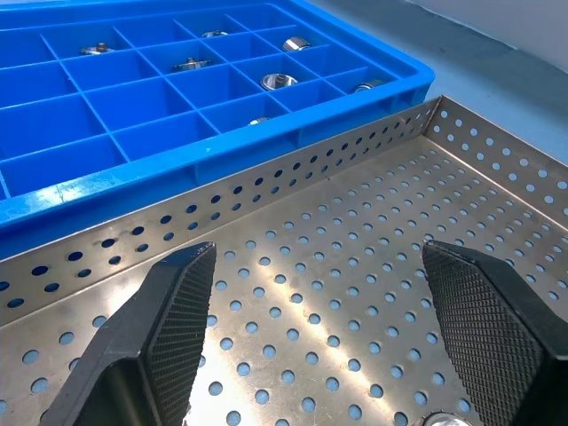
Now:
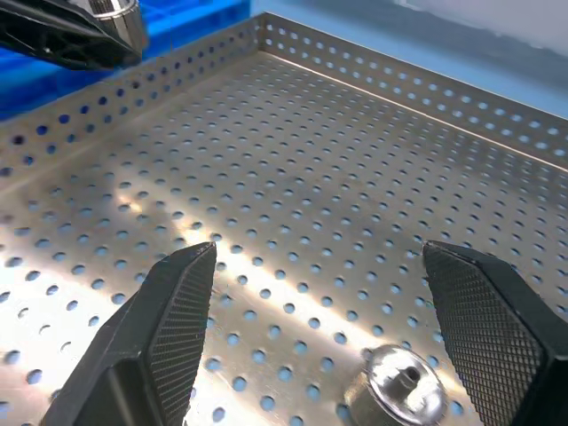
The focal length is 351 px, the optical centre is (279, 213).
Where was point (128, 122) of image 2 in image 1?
[258, 209]
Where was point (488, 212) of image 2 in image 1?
out of view
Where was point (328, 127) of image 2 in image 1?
hidden
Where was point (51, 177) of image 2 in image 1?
hidden
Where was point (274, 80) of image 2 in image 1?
[436, 182]
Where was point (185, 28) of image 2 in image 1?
[352, 112]
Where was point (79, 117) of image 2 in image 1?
[210, 206]
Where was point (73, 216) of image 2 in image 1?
hidden
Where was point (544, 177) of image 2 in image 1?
out of view
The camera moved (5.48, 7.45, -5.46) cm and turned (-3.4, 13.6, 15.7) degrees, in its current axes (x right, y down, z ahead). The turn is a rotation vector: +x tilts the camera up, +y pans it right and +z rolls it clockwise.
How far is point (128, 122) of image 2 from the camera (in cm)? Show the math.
Match in image 1: (258, 209)
Lens distortion: small
With the camera's turn undone = (258, 209) rotated by (3.4, -13.6, -15.7) degrees = (169, 206)
Parallax in y = 206 − 122 = 84 px
Pixels from centre = 206 − 213 = -7 px
Depth = (focal length × move down − pixels from centre × move ahead) ÷ parallax = (351 × 7.45 − (-7) × (-5.46)) ÷ 84 = (2614.95 − 38.22) ÷ 84 = 2576.73 ÷ 84 = 30.7 cm
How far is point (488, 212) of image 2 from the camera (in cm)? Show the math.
Match in image 1: out of view, so can't triangulate
Estimated depth ≈ 28.8 cm
